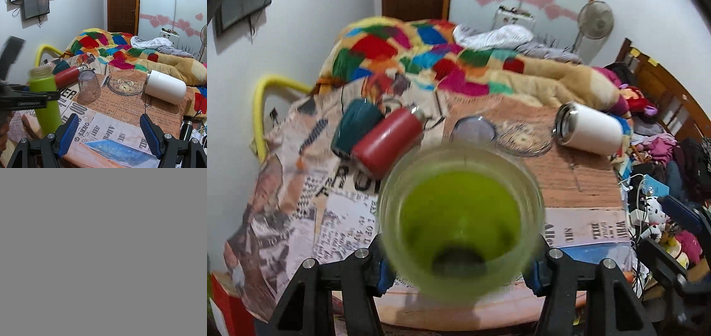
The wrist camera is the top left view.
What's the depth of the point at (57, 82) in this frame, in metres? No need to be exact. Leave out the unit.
0.36
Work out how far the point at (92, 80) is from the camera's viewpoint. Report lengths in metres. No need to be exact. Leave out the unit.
0.30
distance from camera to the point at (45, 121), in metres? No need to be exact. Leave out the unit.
0.18
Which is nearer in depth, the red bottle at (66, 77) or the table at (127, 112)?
table
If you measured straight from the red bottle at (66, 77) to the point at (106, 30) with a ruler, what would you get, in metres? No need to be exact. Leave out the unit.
2.82
